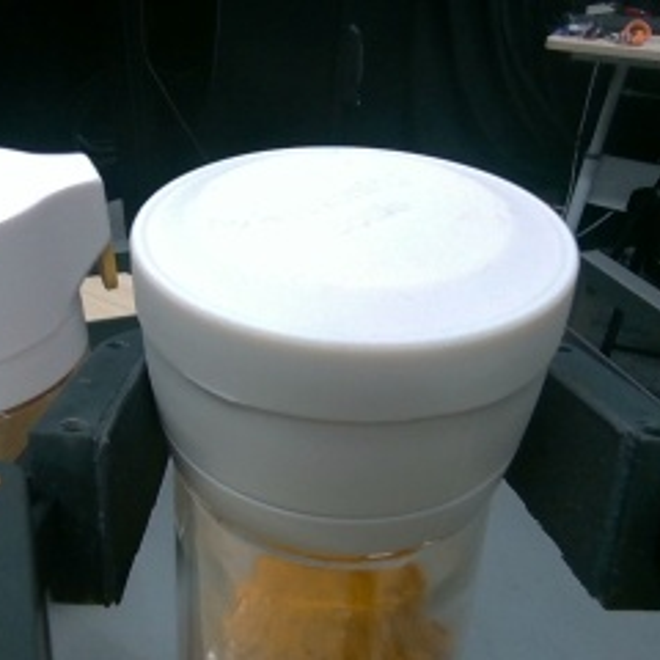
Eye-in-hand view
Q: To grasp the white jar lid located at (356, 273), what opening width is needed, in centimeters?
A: 4.8
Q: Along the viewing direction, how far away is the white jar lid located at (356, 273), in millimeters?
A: 66
